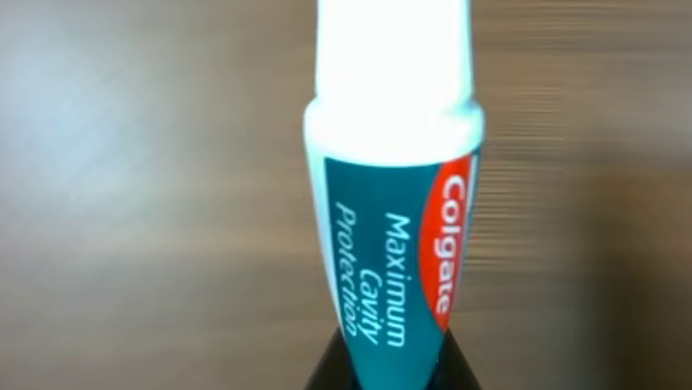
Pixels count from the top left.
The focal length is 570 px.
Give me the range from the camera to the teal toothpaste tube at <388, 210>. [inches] about 2.4 inches
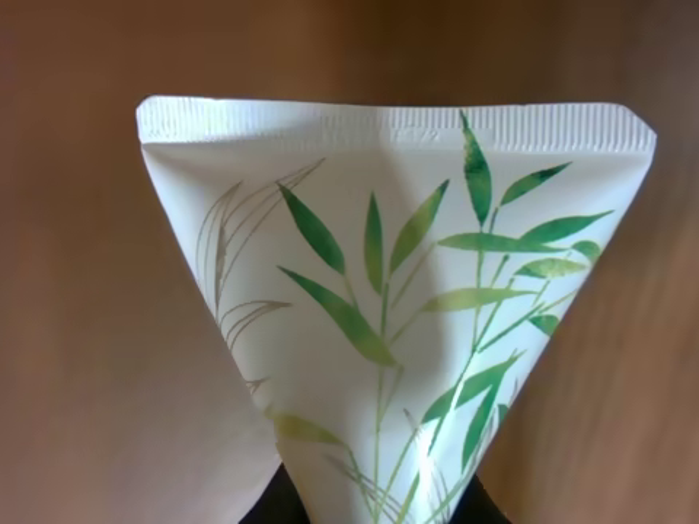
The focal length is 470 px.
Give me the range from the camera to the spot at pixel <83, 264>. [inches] about 5.8 inches
